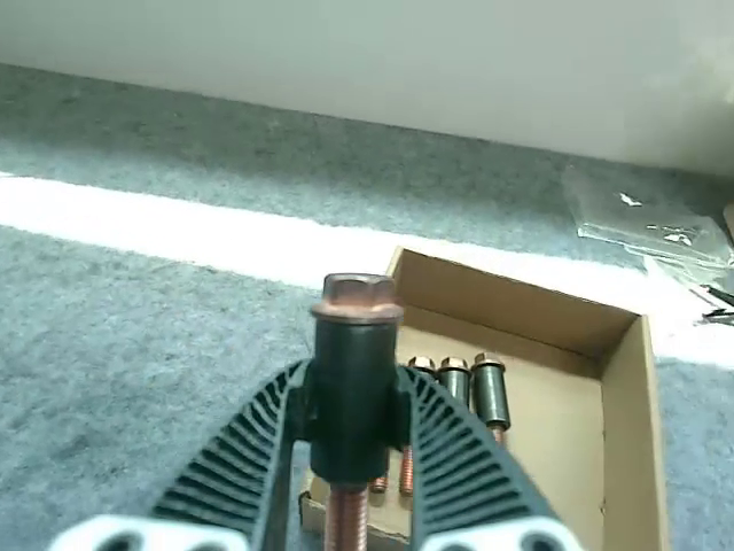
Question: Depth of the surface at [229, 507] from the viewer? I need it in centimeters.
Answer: About 8.0 cm.

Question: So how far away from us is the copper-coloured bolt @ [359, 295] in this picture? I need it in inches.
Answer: About 4.5 in.

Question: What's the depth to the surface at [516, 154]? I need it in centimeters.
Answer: About 47.5 cm.

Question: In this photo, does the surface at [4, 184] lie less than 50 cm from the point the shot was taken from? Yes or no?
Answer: Yes.

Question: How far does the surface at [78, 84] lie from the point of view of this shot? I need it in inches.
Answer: About 18.3 in.

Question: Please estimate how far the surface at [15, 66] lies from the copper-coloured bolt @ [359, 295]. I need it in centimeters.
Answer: About 52.8 cm.

